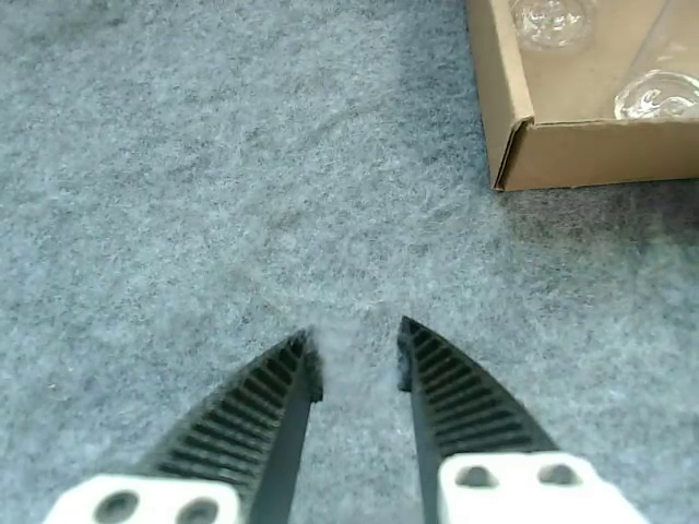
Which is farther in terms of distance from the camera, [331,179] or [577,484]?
[331,179]

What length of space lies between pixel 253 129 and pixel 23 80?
115 millimetres

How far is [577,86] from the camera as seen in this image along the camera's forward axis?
0.191 metres

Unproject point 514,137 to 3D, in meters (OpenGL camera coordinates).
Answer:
(0.050, 0.036, -0.147)

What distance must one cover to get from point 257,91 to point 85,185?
0.079 metres

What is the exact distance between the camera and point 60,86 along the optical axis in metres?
0.219

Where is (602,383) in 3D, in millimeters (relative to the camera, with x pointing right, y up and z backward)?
(77, -38, -151)

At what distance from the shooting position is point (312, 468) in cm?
15.0

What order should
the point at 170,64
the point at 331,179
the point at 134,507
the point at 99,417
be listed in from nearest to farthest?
the point at 134,507 → the point at 99,417 → the point at 331,179 → the point at 170,64

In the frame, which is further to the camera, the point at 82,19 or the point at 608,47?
the point at 82,19

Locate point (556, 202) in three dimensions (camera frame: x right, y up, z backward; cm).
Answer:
(7.3, 2.0, -17.4)

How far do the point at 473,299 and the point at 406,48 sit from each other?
0.112 metres

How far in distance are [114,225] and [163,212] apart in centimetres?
1.9

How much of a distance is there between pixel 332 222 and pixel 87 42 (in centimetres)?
15.1

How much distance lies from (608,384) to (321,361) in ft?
0.291

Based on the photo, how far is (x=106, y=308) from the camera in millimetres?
177

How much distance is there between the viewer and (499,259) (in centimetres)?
16.9

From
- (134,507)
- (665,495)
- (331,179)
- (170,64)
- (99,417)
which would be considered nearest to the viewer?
(134,507)

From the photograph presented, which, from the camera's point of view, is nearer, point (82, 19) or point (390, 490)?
point (390, 490)

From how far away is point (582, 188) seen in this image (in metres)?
0.175

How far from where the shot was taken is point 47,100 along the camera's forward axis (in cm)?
21.6

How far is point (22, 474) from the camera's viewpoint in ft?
0.520

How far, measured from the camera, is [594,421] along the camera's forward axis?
147 mm
